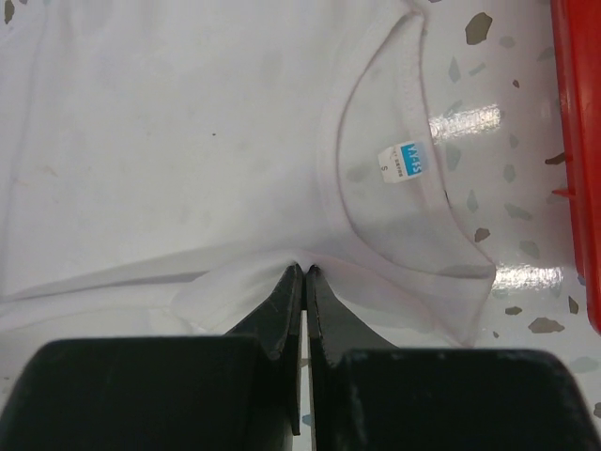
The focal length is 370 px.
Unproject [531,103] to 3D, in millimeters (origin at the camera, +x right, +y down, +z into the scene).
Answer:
(140, -80, 229)

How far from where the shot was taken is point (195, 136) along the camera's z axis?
29.8 cm

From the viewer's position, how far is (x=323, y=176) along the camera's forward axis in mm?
275

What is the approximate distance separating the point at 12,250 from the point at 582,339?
0.514 meters

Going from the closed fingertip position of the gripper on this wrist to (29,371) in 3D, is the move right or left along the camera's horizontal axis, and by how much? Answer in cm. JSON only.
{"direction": "left", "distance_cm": 2.4}

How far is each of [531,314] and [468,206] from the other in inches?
3.40

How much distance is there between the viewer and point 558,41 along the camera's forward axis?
0.692 feet

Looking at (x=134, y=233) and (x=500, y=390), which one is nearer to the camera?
(x=500, y=390)

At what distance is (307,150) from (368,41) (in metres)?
0.084

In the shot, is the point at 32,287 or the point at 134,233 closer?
the point at 134,233

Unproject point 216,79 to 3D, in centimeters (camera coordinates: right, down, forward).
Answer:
(-7.1, -11.7, 28.4)

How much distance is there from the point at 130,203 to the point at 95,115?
0.083 m

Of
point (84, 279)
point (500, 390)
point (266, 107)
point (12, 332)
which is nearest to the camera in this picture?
point (500, 390)

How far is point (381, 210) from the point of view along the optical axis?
267 millimetres

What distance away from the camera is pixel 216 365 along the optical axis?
0.106ft

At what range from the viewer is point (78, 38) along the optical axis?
0.312 metres

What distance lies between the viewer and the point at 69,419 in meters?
0.030

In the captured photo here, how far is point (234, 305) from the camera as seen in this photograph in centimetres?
31.4

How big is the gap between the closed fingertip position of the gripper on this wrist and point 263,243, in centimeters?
15.3

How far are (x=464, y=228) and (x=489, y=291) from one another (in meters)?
0.048

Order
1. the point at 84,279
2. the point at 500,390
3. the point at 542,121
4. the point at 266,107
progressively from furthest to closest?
1. the point at 84,279
2. the point at 266,107
3. the point at 542,121
4. the point at 500,390

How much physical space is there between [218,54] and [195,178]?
0.318 feet

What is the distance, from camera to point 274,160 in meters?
0.283

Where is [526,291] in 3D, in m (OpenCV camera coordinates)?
(0.149, 0.041, 0.250)

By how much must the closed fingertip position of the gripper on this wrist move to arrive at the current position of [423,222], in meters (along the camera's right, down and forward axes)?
(0.083, -0.024, 0.111)

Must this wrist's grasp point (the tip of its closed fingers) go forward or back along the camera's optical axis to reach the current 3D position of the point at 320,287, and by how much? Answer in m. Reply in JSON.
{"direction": "back", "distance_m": 0.032}

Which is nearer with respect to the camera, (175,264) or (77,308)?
(175,264)
